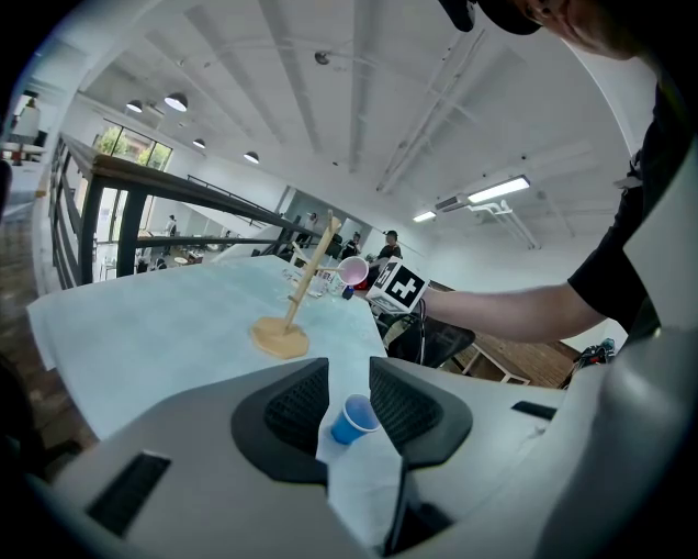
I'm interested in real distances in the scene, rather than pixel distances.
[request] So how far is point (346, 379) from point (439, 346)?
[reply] ~1.06 meters
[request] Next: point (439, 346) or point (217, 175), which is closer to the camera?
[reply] Point (439, 346)
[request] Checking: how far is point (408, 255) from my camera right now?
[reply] ~6.05 meters
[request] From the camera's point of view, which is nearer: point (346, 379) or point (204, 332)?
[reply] Point (204, 332)
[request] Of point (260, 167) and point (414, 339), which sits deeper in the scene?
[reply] Point (260, 167)
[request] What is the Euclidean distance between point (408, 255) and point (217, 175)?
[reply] ~8.41 meters
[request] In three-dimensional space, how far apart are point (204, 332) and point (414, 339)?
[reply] ~1.40 meters
